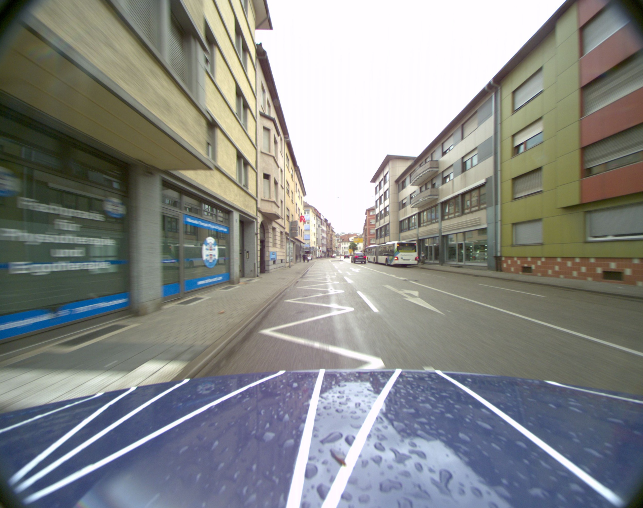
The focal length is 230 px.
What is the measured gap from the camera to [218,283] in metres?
9.25

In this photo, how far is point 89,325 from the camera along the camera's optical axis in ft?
13.6

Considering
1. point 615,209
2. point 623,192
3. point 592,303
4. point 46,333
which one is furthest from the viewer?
point 615,209

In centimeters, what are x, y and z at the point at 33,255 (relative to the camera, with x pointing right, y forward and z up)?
(-432, 338, 2)

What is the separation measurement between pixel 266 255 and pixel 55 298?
13382 millimetres

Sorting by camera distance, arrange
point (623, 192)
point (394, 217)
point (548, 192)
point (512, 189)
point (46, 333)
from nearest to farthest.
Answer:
1. point (46, 333)
2. point (623, 192)
3. point (548, 192)
4. point (512, 189)
5. point (394, 217)

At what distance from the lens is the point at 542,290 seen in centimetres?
991

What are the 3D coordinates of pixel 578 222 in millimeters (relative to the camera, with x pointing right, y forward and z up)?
(12818, 11339, 1721)

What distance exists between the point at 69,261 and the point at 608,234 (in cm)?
1848

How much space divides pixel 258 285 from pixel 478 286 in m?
10.6

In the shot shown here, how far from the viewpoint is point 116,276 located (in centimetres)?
490

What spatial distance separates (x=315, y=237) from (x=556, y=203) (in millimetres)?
61498

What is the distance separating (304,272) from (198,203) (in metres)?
12.2

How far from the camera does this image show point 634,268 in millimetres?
9341

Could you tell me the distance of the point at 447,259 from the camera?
80.1ft

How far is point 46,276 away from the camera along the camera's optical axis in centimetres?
351

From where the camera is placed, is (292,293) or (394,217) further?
(394,217)

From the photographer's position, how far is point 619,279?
9894 millimetres

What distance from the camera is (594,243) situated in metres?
10.8

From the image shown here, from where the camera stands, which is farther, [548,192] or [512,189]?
[512,189]

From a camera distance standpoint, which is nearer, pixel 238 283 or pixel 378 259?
pixel 238 283

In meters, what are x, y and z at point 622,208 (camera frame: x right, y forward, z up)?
(12.97, 9.77, 2.06)

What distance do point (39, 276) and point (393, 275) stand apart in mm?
15045
